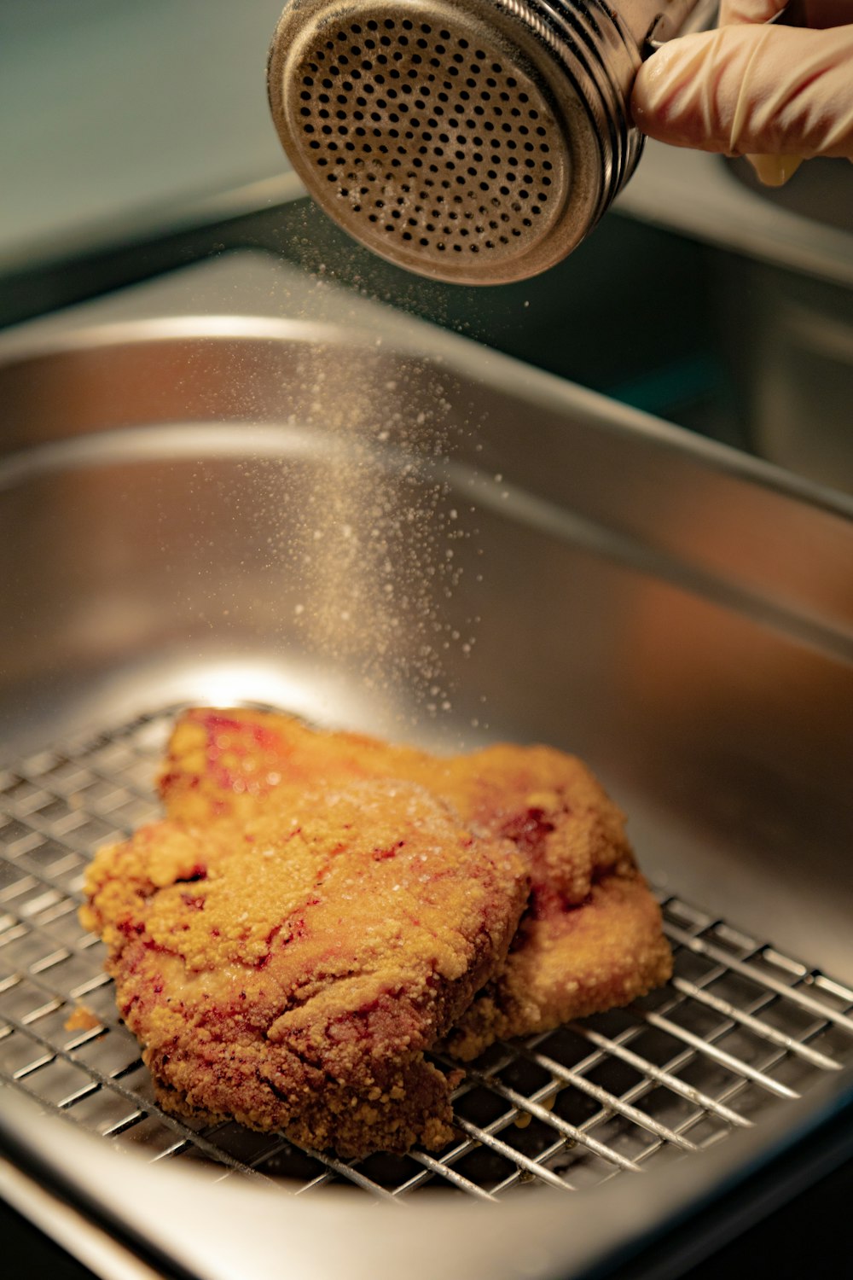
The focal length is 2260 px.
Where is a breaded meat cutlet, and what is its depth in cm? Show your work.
Pixel: (494, 796)
Edge pixels: (187, 712), (670, 957)
Apparent size = √((670 − 187)² + (957 − 712)²) = 542 px
Actual size ≈ 12.5 cm
Distance from the camera = focal length × actual size / apparent size = 2260 × 12.5 / 542 = 52.1 cm
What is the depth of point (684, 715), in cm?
56.4
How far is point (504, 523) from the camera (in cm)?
57.9
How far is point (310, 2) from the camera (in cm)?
42.0
